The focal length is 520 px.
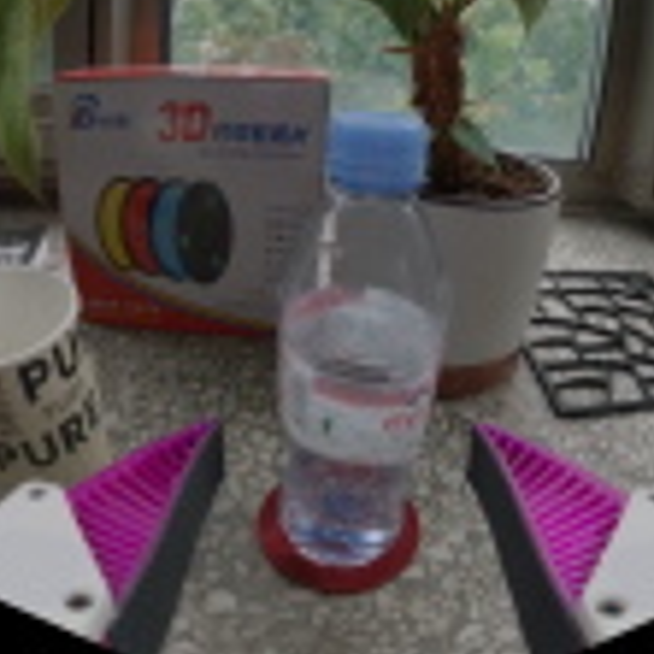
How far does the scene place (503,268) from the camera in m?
0.32

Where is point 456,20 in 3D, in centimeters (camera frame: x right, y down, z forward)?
(8.7, -20.2, 29.2)

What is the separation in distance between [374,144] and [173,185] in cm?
24.5

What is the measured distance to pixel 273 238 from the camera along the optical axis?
37.7cm

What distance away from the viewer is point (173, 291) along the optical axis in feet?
1.31

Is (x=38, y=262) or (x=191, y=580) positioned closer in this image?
(x=191, y=580)

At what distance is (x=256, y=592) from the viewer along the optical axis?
0.24m

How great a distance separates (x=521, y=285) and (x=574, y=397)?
0.372 ft

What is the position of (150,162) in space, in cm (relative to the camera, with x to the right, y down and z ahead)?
(-12.8, -11.4, 34.0)

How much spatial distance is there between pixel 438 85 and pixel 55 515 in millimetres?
334

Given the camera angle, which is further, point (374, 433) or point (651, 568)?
point (374, 433)

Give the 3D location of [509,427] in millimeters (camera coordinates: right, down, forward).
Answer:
(128, 75, 348)

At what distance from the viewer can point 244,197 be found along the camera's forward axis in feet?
1.17

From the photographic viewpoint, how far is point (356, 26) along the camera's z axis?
0.59 meters

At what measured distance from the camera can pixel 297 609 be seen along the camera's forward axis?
230 millimetres

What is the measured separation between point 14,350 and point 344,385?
0.654 feet

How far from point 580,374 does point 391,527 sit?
249mm

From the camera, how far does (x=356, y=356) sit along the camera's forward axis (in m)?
0.17

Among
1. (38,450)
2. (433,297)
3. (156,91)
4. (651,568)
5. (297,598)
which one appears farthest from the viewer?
(156,91)

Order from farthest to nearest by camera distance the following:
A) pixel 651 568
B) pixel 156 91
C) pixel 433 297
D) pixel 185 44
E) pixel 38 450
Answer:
1. pixel 185 44
2. pixel 156 91
3. pixel 38 450
4. pixel 433 297
5. pixel 651 568

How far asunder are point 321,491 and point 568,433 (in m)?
0.22

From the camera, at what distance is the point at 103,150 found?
1.097 feet

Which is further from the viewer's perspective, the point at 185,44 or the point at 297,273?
the point at 185,44
